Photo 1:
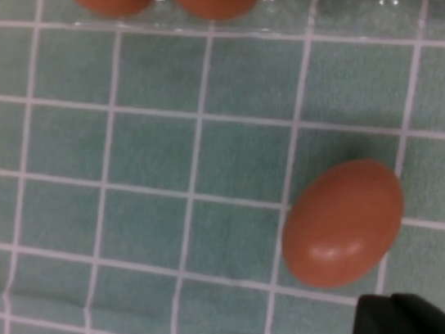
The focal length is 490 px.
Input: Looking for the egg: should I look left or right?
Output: right
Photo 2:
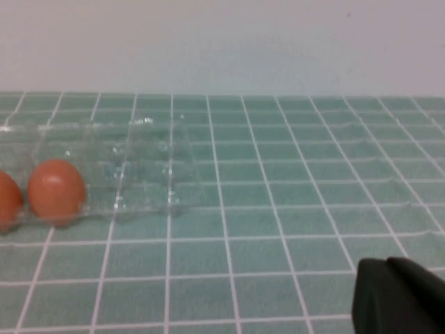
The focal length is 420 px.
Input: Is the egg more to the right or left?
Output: left
